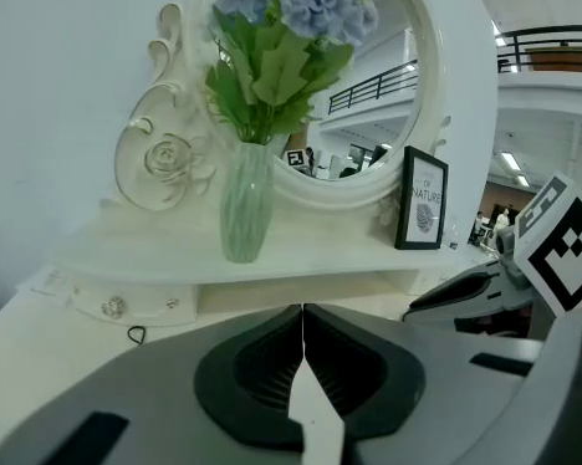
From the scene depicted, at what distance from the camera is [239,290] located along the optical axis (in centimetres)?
29.7

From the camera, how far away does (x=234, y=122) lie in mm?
167

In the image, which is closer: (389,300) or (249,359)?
(249,359)

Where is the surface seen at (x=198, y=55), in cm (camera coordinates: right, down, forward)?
(-12.4, -22.8, 17.0)

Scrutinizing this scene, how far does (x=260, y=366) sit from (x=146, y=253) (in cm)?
19.3

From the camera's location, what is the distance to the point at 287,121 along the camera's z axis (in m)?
0.17

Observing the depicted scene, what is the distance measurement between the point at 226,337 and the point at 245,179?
135 millimetres

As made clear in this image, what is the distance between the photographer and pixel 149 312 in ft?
0.59

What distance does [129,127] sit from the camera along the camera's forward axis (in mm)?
190

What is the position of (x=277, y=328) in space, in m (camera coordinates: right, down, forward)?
(-0.006, 0.046, 0.085)

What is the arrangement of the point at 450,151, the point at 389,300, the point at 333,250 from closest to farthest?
the point at 333,250 < the point at 389,300 < the point at 450,151

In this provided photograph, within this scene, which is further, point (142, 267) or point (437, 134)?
point (437, 134)

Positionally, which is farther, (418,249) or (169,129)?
(418,249)

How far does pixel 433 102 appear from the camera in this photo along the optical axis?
30.4 centimetres

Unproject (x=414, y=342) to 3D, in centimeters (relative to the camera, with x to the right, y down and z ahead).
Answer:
(5.0, 4.6, 6.3)

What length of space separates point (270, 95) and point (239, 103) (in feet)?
0.13

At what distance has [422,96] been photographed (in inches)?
12.61

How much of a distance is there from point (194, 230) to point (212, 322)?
0.14m

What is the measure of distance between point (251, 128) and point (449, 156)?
515 millimetres

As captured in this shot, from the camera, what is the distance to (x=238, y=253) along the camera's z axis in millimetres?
199

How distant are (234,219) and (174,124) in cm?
17.6

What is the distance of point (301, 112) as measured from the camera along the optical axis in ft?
0.54

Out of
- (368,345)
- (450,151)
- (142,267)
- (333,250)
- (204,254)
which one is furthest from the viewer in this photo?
(450,151)
